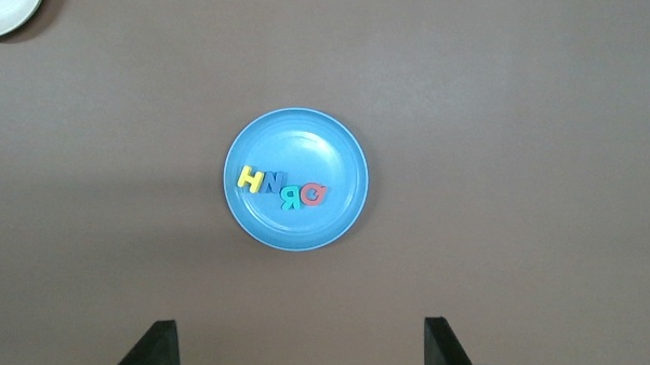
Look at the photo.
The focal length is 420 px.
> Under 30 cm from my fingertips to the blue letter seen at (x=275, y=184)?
Nope
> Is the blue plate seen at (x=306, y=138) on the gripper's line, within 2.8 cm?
Nope
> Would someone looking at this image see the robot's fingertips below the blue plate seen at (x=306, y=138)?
Yep
